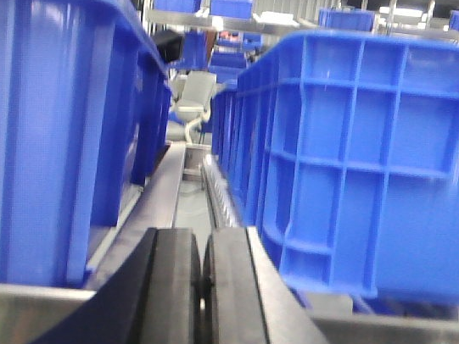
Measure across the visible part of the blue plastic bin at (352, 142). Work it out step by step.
Real size ≈ 15.3 cm
Endpoints: (352, 33), (352, 293)
Size in pixels = 293 − 33 = 260 px
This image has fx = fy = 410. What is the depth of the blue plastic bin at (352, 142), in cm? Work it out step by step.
Distance from the camera = focal length × real size / size in pixels = 410 × 15.3 / 260 = 24.1 cm
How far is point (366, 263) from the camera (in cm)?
24.6
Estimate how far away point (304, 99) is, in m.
0.241
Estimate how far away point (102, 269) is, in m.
0.240
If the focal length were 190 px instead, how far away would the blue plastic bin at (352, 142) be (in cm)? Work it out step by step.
Distance from the camera = focal length × real size / size in pixels = 190 × 15.3 / 260 = 11.2 cm
